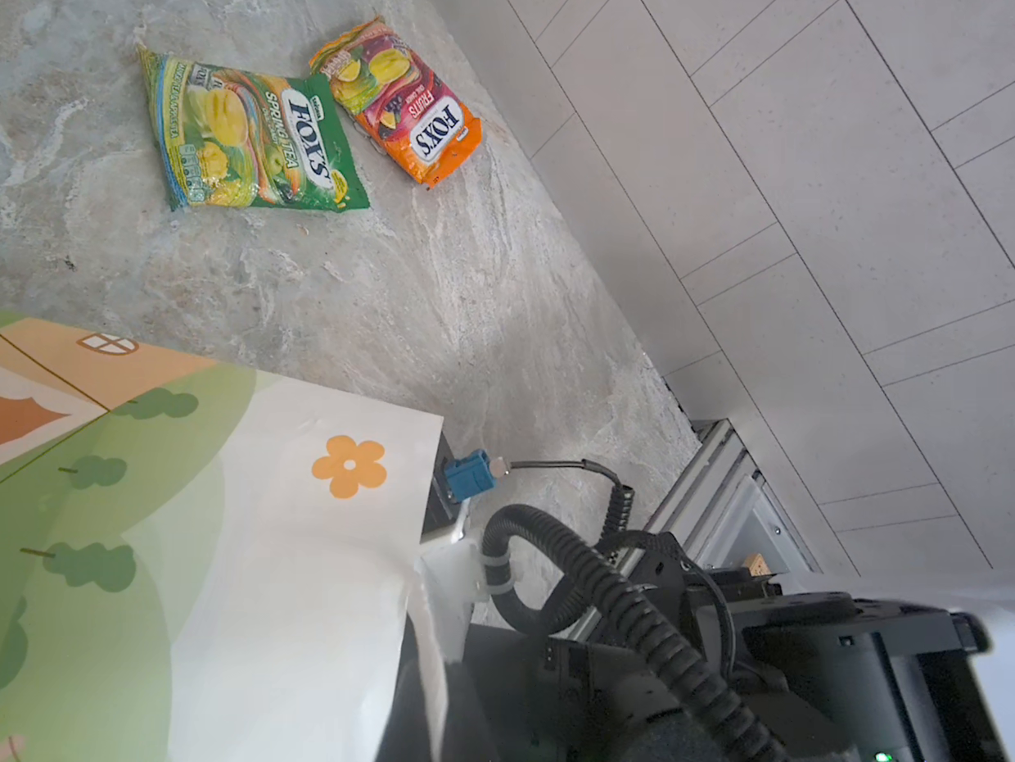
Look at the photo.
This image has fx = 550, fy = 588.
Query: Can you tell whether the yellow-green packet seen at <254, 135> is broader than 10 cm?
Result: yep
